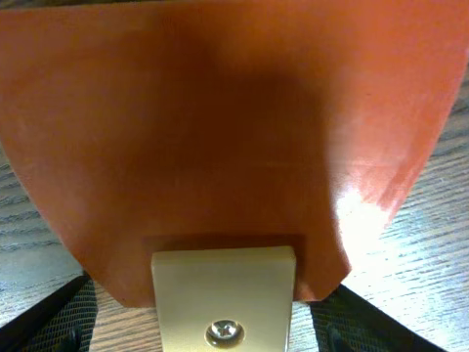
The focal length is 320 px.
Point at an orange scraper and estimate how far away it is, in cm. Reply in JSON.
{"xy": [214, 123], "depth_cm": 7.2}
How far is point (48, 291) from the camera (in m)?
0.096
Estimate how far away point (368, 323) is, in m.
0.065
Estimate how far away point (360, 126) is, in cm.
7.2
